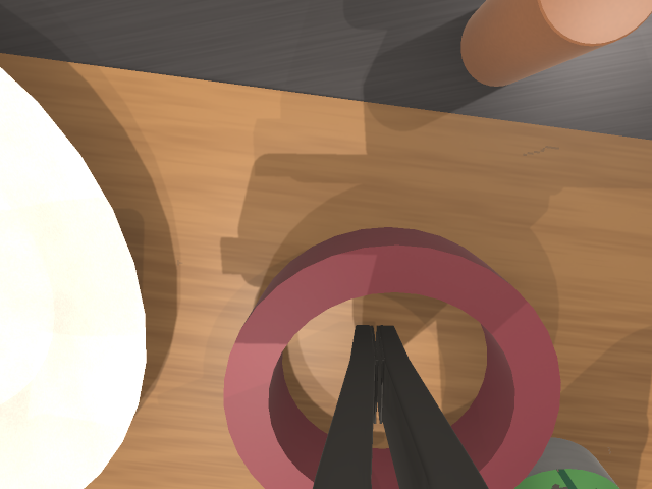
<question>what is distance of the spot at (143, 215) to the camera
[inches] No need to be exact. Don't use digits.</question>
<answer>five inches</answer>
<question>what is distance of the spot at (415, 347) to the camera
[inches] No need to be exact. Don't use digits.</question>
<answer>five inches</answer>
<question>what is distance of the spot at (493, 167) to the camera
[inches] No need to be exact. Don't use digits.</question>
<answer>five inches</answer>
<question>what is distance of the spot at (177, 151) to the camera
[inches] No need to be exact. Don't use digits.</question>
<answer>five inches</answer>
<question>what is distance of the cylinder at pixel (542, 34) to the camera
[inches] No need to be exact. Don't use digits.</question>
<answer>three inches</answer>
<question>what is distance of the spot at (460, 0) to the camera
[inches] No need to be exact. Don't use digits.</question>
<answer>four inches</answer>
<question>Please report the distance between the lens and the spot at (621, 327). [inches] No need to be exact. Don't use digits.</question>
<answer>five inches</answer>
<question>Where along the depth axis is the spot at (123, 482), counting from the camera (inches)? No need to be exact. Don't use digits.</question>
<answer>six inches</answer>
